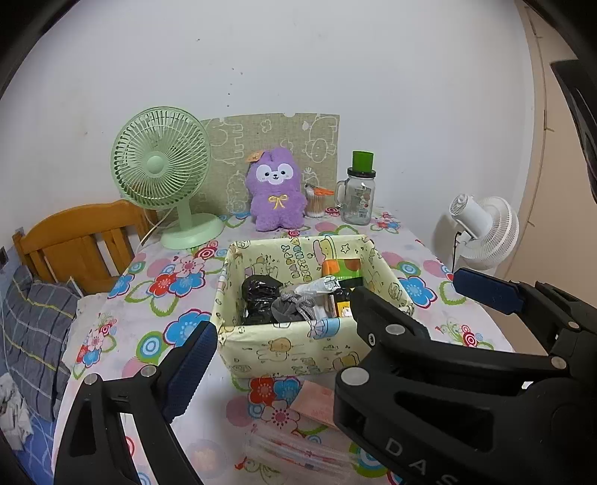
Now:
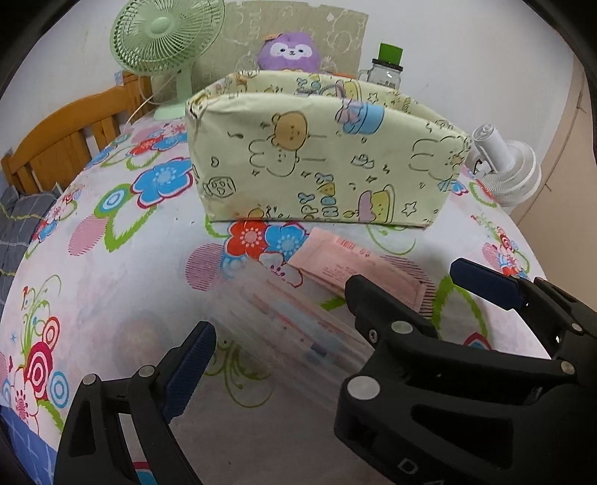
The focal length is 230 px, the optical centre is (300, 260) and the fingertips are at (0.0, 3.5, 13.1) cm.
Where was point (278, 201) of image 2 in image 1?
[279, 370]
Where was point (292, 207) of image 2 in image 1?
[289, 371]
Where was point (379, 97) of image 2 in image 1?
[350, 246]
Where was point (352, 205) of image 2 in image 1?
[328, 366]
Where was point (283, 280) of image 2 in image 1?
[288, 419]
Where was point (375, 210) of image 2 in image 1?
[345, 364]
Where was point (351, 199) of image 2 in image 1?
[327, 364]
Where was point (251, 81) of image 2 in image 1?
[245, 251]
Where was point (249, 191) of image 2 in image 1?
[260, 368]
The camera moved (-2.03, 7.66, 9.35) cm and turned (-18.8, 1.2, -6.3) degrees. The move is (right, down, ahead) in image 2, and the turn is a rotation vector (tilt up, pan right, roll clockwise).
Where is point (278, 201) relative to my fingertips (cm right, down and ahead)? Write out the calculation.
Match in image 1: (279, 370)
Lens distortion: too large to triangulate
Depth ≈ 15.5 cm
Right of the camera = (x − centre x) × depth / focal length = (278 − 300) × 15.5 / 230 = -1.5 cm
Down from the camera = (y − centre y) × depth / focal length = (201 − 260) × 15.5 / 230 = -4.0 cm
From the fingertips = (right, down, depth) − fingertips = (-1.5, -4.0, 15.5) − (0.0, 3.5, 13.1) = (-1.5, -7.5, 2.4) cm
Between the fingers? no
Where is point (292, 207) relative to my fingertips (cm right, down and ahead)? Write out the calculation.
Match in image 1: (289, 371)
Lens distortion: too large to triangulate
Depth ≈ 16.1 cm
Right of the camera = (x − centre x) × depth / focal length = (292 − 300) × 16.1 / 230 = -0.6 cm
Down from the camera = (y − centre y) × depth / focal length = (207 − 260) × 16.1 / 230 = -3.7 cm
From the fingertips = (right, down, depth) − fingertips = (-0.6, -3.7, 16.1) − (0.0, 3.5, 13.1) = (-0.6, -7.2, 3.0) cm
Between the fingers? no
